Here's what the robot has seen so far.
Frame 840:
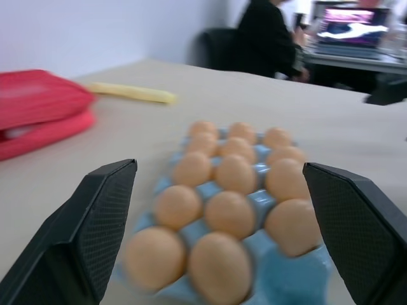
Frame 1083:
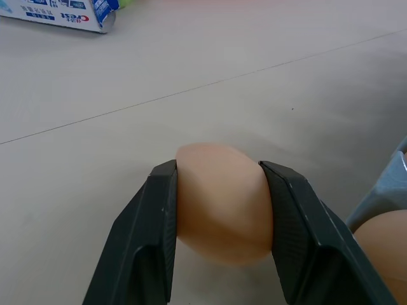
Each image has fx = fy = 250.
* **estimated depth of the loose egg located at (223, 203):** 8 cm
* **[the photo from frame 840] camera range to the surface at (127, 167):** 9 cm
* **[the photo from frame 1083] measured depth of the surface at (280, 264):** 7 cm
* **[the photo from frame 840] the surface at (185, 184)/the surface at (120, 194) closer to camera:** the surface at (120, 194)
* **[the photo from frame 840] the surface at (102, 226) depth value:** 7 cm
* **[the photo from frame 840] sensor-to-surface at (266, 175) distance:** 24 cm
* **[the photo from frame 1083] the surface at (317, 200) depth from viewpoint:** 7 cm
